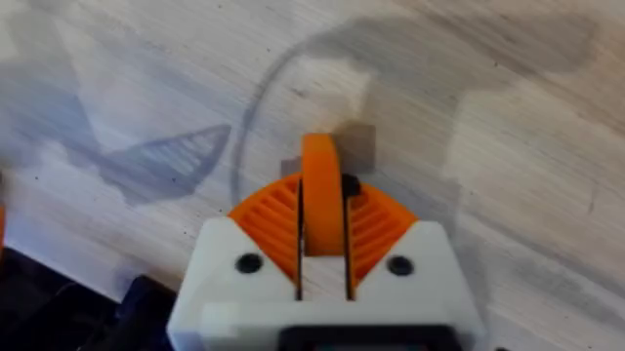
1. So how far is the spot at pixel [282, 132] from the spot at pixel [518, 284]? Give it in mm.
200 millimeters
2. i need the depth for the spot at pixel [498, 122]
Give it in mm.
222 millimeters
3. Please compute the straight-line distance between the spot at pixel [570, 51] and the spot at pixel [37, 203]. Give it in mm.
388 millimeters
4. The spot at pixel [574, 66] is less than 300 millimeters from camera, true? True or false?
true
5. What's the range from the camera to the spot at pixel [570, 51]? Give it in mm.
205 millimeters
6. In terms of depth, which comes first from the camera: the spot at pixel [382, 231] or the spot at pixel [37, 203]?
the spot at pixel [382, 231]
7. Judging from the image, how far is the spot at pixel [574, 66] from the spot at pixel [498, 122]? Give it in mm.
50 millimeters
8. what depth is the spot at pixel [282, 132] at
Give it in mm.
241 millimeters
